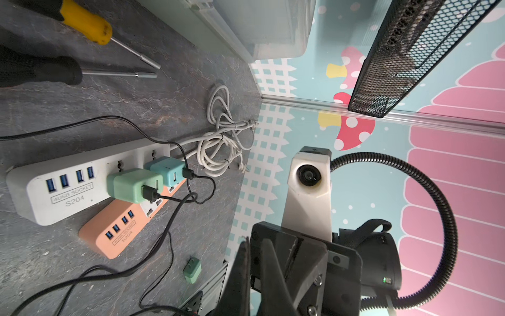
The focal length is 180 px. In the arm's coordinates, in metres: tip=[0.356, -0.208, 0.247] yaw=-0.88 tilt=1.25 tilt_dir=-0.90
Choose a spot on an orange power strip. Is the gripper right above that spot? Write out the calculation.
Orange power strip: at (109, 232)
Going straight down, the gripper lands at: (14, 173)
Gap right in the image: about 0.029 m
Gap up in the image: about -0.098 m
Image right, in the arm's axes = (cos(yaw), sin(yaw)) = (cos(-0.88), sin(-0.88)) = (0.637, -0.771)
Image up, in the arm's axes = (-sin(yaw), cos(yaw)) = (0.771, 0.637)
Move = gap right * image right + gap up * image up = 0.029 * (0.637, -0.771) + (-0.098) * (0.771, 0.637) = (-0.057, -0.085) m
Target = tip + move = (0.356, -0.208) + (-0.057, -0.085) = (0.299, -0.293) m
Distance to move = sqrt((-0.057)^2 + (-0.085)^2) = 0.102 m
Lined up (within 0.02 m)? 0.102 >= 0.02, so no
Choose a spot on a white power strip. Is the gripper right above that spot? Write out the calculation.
White power strip: at (55, 188)
Going straight down, the gripper lands at: (14, 173)
Gap right in the image: about 0.009 m
Gap up in the image: about -0.015 m
Image right, in the arm's axes = (cos(yaw), sin(yaw)) = (cos(-0.88), sin(-0.88)) = (0.637, -0.771)
Image up, in the arm's axes = (-sin(yaw), cos(yaw)) = (0.771, 0.637)
Move = gap right * image right + gap up * image up = 0.009 * (0.637, -0.771) + (-0.015) * (0.771, 0.637) = (-0.006, -0.016) m
Target = tip + move = (0.356, -0.208) + (-0.006, -0.016) = (0.350, -0.224) m
Distance to move = sqrt((-0.006)^2 + (-0.016)^2) = 0.017 m
Lined up (within 0.02 m)? 0.017 < 0.02, so yes
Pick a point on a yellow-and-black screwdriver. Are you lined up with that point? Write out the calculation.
Yellow-and-black screwdriver: at (65, 11)
Going straight down, the gripper lands at: (14, 173)
Gap right in the image: about 0.072 m
Gap up in the image: about 0.120 m
Image right, in the arm's axes = (cos(yaw), sin(yaw)) = (cos(-0.88), sin(-0.88)) = (0.637, -0.771)
Image up, in the arm's axes = (-sin(yaw), cos(yaw)) = (0.771, 0.637)
Move = gap right * image right + gap up * image up = 0.072 * (0.637, -0.771) + 0.120 * (0.771, 0.637) = (0.138, 0.021) m
Target = tip + move = (0.356, -0.208) + (0.138, 0.021) = (0.494, -0.187) m
Distance to move = sqrt(0.138^2 + 0.021^2) = 0.140 m
Lined up (within 0.02 m)? 0.140 >= 0.02, so no
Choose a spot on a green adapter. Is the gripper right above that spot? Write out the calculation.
Green adapter: at (125, 182)
Going straight down, the gripper lands at: (14, 173)
Gap right in the image: about 0.048 m
Gap up in the image: about -0.030 m
Image right, in the arm's axes = (cos(yaw), sin(yaw)) = (cos(-0.88), sin(-0.88)) = (0.637, -0.771)
Image up, in the arm's axes = (-sin(yaw), cos(yaw)) = (0.771, 0.637)
Move = gap right * image right + gap up * image up = 0.048 * (0.637, -0.771) + (-0.030) * (0.771, 0.637) = (0.007, -0.056) m
Target = tip + move = (0.356, -0.208) + (0.007, -0.056) = (0.363, -0.264) m
Distance to move = sqrt(0.007^2 + (-0.056)^2) = 0.056 m
Lined up (within 0.02 m)? 0.056 >= 0.02, so no
